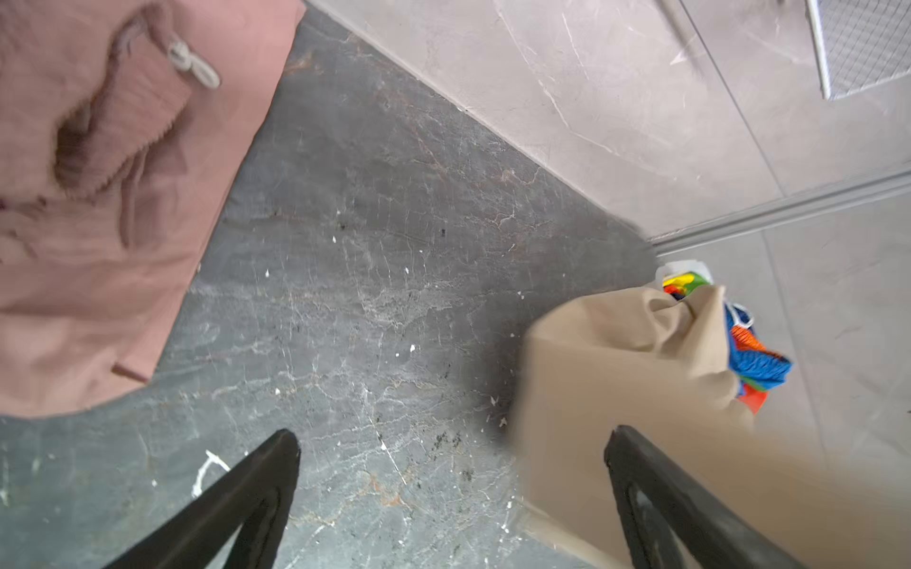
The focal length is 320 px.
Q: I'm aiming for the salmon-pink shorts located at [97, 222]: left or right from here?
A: left
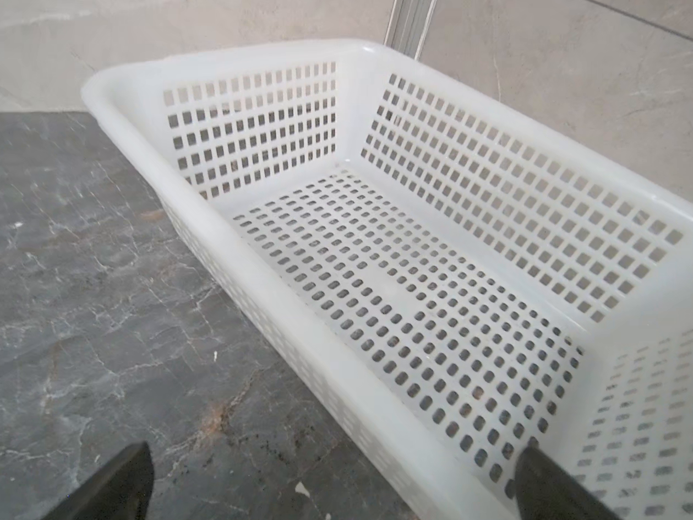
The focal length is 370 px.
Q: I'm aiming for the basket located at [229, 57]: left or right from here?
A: left
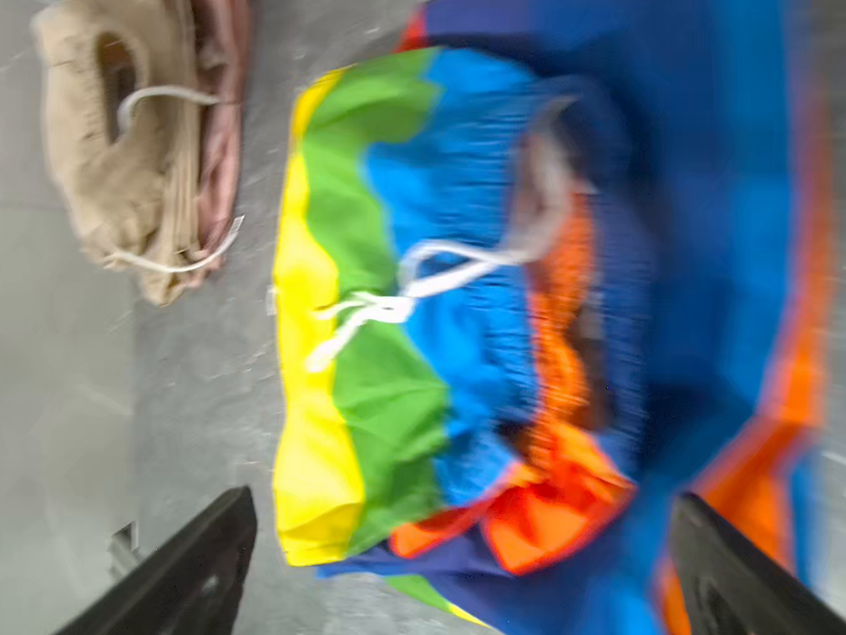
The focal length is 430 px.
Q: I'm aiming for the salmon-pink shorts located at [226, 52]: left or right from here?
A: left
